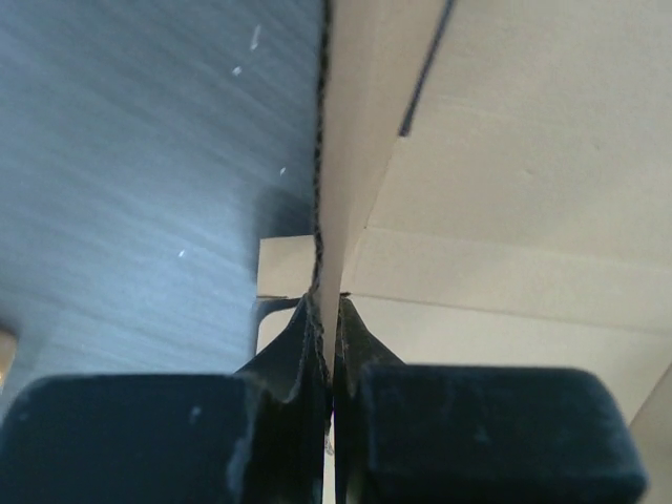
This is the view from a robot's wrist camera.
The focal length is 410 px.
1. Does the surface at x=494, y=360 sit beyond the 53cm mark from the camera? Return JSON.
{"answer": false}
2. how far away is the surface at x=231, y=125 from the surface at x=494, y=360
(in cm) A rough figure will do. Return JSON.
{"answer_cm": 24}
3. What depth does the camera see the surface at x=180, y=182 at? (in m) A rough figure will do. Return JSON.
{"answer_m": 0.21}
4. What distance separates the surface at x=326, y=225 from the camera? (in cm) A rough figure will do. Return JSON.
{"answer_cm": 25}
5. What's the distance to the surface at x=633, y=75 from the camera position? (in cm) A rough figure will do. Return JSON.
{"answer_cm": 22}
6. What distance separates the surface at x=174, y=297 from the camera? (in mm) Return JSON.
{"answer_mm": 241}
